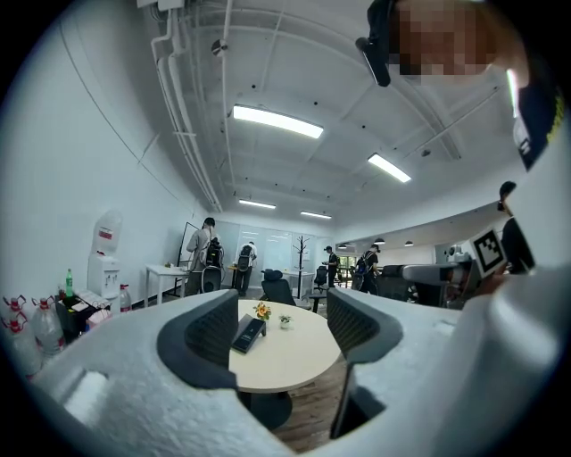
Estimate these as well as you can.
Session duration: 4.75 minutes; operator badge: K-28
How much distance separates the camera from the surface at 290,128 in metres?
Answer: 1.61
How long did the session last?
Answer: 4.75 minutes
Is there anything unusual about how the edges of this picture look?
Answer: Curved, with dark corners
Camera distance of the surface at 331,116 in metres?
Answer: 2.09
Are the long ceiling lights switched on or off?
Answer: Switched on
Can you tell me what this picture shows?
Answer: A wide-angle view of a bright office-like room with a round table and chairs in front, water bottles on the left, and several people standing in the background.
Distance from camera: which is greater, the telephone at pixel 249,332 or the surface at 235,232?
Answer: surface at 235,232
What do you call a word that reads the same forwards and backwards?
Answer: It is called a palindrome.
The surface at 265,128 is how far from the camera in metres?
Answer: 2.59
